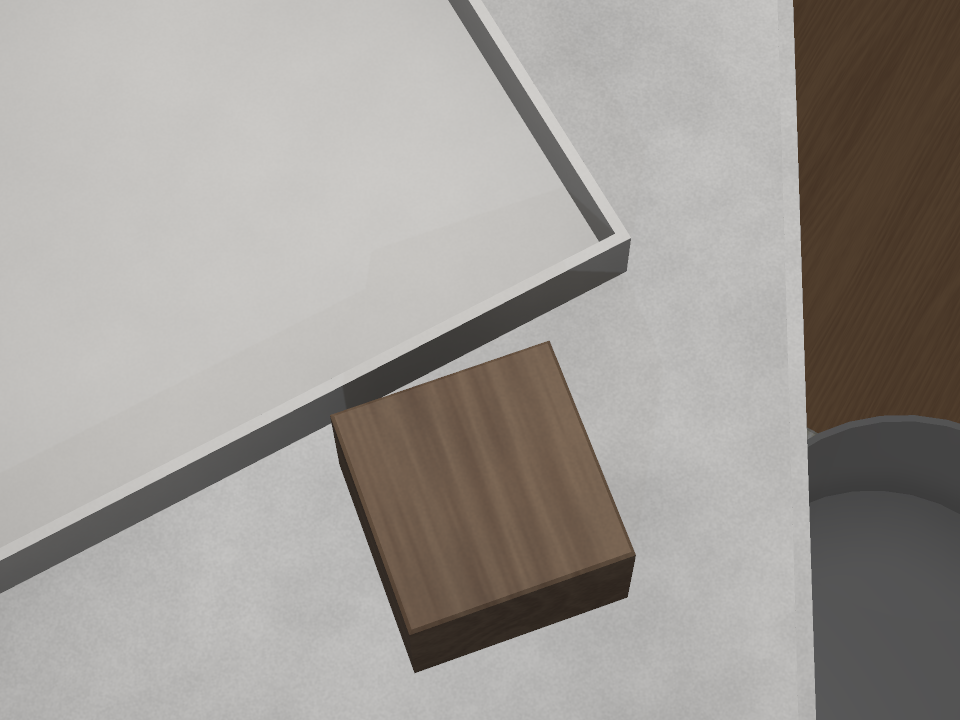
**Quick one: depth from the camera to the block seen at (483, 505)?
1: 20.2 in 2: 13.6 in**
1

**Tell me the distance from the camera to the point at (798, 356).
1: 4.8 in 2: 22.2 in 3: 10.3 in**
2

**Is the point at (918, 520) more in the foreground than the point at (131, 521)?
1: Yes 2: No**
2

